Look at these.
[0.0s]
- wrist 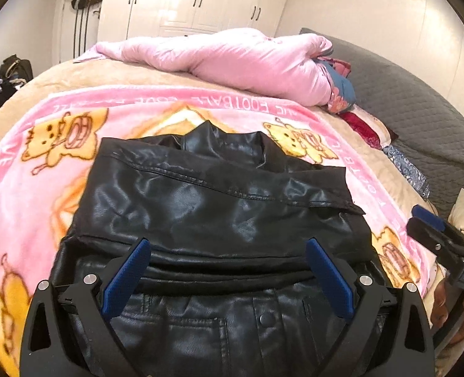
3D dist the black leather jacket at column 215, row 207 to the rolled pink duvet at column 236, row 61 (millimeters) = 668
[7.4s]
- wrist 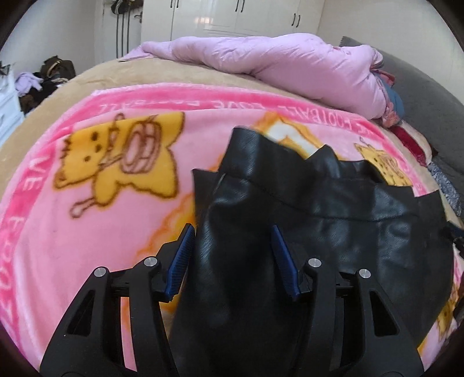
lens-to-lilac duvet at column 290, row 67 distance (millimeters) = 536
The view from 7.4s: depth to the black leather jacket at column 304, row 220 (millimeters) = 143
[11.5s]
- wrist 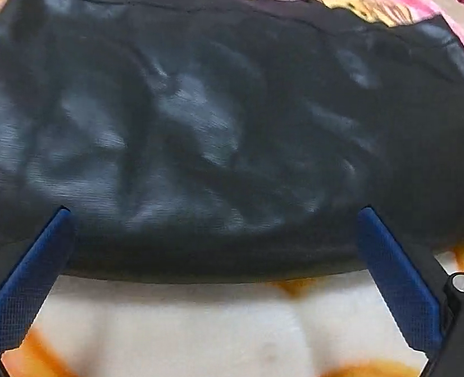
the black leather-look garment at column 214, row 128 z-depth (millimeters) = 185
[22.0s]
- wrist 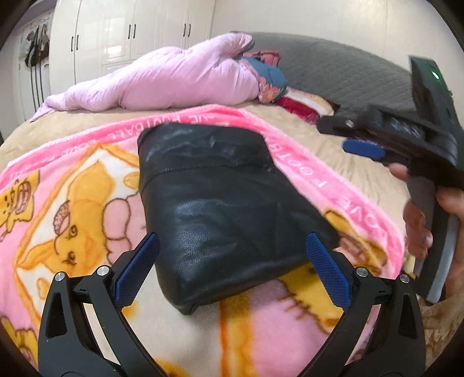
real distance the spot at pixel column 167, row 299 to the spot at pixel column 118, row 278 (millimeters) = 81
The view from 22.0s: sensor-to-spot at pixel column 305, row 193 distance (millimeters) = 350
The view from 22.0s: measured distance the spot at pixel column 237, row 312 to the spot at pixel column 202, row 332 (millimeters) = 47
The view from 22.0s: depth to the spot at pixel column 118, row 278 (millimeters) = 61
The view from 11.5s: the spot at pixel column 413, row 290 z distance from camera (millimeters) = 80
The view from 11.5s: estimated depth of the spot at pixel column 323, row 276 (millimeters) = 188
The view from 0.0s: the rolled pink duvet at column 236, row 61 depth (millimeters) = 634
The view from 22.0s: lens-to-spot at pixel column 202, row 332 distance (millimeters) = 142
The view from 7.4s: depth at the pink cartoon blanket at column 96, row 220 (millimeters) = 144
